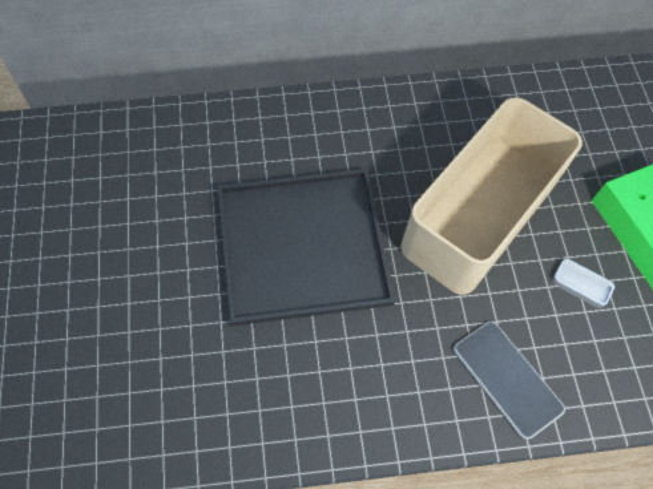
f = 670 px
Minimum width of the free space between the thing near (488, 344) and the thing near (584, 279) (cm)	10.9
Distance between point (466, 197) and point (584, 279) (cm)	20.3
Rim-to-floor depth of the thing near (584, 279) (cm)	1.1
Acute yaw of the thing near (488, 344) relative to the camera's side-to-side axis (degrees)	55
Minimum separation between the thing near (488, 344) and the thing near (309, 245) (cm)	9.8
